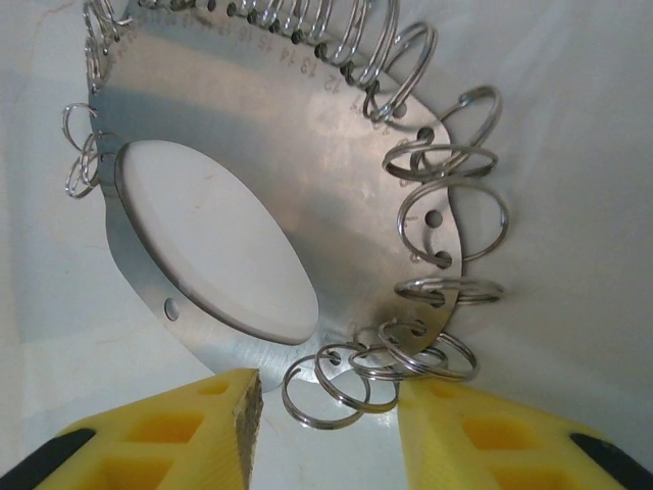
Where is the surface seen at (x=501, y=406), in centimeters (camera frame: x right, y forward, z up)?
(3.2, 7.3, -3.0)

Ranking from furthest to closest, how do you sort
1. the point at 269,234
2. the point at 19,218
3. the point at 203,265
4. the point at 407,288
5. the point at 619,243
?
the point at 19,218, the point at 203,265, the point at 269,234, the point at 407,288, the point at 619,243

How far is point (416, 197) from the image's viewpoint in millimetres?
96

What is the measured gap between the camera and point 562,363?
8.3cm

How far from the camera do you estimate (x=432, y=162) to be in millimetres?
93

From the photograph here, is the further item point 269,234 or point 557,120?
point 269,234

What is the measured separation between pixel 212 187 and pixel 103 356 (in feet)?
0.394

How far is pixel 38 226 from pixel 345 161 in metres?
0.212

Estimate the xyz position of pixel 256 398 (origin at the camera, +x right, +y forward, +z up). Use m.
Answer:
(-0.016, 0.092, -0.035)

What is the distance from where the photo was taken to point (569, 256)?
0.264 feet

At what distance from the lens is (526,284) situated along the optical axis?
8.5 cm

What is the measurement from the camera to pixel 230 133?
0.427 feet

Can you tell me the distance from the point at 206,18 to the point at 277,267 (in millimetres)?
85

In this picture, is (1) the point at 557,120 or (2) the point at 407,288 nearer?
(1) the point at 557,120

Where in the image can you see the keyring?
(389, 107)

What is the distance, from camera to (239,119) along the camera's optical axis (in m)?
0.128

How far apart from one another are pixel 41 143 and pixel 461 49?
227 millimetres

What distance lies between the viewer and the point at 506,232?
8.7 centimetres
